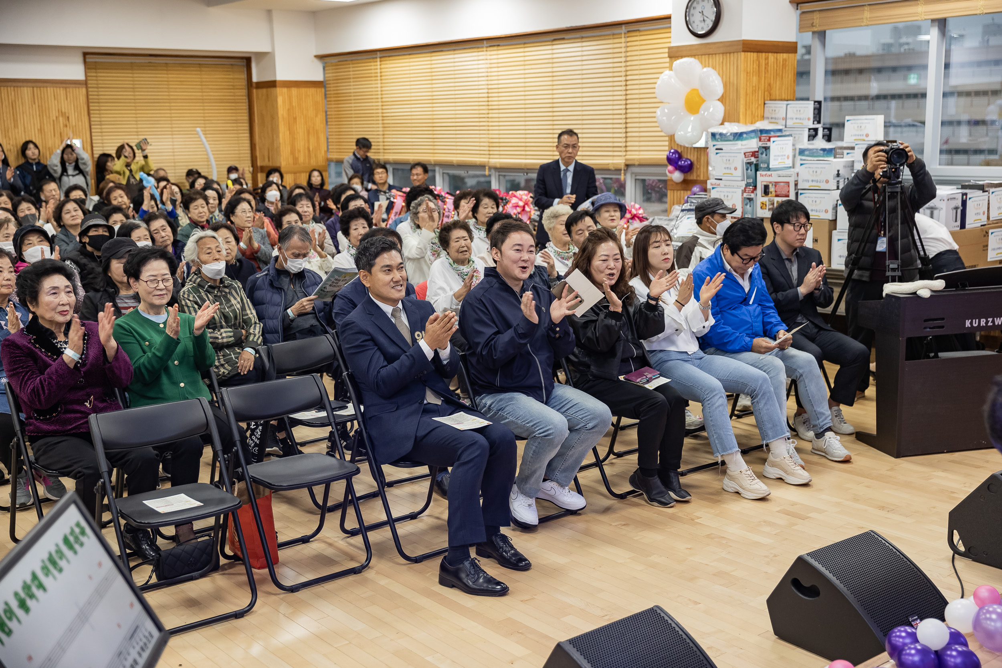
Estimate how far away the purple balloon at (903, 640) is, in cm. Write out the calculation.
Edges: (885, 650), (915, 629)
Actual size: about 9.2 cm
Size in the image = sqrt((915 - 885)^2 + (650 - 629)^2) = 37 px
Focal length: about 870 px
Distance = focal length * actual size / size in the image = 870 * 9.2 / 37 = 216.3 cm
